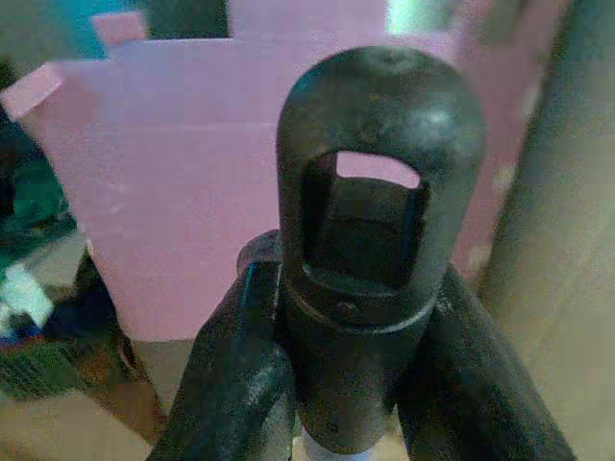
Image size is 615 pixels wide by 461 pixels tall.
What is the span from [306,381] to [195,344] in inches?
0.83

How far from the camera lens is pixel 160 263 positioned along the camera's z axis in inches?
17.73

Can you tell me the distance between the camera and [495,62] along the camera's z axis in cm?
39.9

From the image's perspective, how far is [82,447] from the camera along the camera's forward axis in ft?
2.74

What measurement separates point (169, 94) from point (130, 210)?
0.433 feet

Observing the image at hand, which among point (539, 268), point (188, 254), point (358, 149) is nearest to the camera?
point (358, 149)

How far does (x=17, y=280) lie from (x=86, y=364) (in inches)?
12.06

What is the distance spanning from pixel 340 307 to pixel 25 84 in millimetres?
377

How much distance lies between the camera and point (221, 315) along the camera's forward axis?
6.5cm

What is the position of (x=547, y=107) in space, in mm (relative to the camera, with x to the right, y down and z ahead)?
(273, -133, 441)

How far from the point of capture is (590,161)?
46.1 cm

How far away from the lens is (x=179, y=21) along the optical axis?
0.33 m

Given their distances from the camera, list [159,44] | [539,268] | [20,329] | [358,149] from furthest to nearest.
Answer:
[20,329], [539,268], [159,44], [358,149]

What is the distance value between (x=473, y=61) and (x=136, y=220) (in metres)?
0.39

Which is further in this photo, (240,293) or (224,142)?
(224,142)

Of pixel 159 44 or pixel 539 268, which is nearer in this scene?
pixel 159 44

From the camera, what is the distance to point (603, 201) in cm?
45.4

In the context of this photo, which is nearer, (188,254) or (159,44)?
(159,44)

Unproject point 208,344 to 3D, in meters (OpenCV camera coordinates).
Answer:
(-0.016, 0.019, 0.061)

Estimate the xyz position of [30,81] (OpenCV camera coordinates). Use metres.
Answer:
(-0.228, -0.117, 0.320)

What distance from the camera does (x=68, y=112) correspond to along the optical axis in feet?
1.13

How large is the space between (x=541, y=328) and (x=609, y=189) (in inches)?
9.08

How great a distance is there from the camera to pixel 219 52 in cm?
34.3
